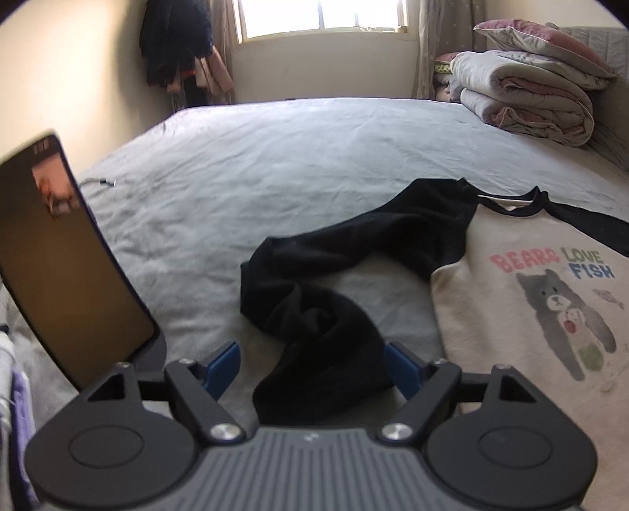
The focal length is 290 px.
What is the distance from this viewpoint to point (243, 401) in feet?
0.56

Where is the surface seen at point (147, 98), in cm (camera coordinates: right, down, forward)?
(-128.5, -140.0, 172.9)

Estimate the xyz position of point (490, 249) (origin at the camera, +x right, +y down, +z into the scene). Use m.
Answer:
(0.184, -0.027, 0.261)

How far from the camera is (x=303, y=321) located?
18.4cm

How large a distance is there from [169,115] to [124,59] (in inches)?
27.85

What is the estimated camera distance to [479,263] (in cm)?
24.6

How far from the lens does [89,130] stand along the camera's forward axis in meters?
1.27

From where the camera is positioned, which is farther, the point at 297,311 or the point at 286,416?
the point at 297,311

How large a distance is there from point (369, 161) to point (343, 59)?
2.05 metres

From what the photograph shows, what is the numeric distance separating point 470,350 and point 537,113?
3.462 feet

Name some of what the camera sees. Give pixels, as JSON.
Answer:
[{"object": "pillow", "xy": [550, 39]}, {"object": "window", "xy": [322, 15]}]

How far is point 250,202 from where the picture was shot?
0.38m

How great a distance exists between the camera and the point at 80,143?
1.22 metres

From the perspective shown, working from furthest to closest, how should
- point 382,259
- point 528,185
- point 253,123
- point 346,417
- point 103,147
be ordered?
1. point 103,147
2. point 253,123
3. point 528,185
4. point 382,259
5. point 346,417

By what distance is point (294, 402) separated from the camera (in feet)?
0.54

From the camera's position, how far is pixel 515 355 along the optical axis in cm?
16.9

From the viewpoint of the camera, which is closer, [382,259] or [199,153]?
[382,259]

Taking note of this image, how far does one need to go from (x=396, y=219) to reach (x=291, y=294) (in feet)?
0.42
